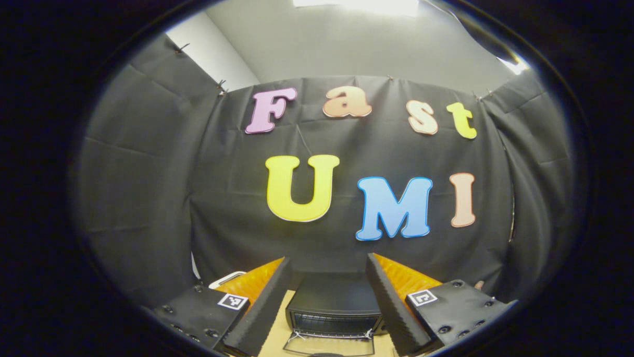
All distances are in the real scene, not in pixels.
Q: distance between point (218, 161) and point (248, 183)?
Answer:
Around 276 mm.
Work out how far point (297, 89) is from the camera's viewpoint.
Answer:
Around 886 mm.
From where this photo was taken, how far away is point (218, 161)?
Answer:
Around 826 mm.
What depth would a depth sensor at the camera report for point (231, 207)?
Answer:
Around 741 mm.
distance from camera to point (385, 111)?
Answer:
Around 766 mm.
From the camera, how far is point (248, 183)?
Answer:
Around 770 mm.
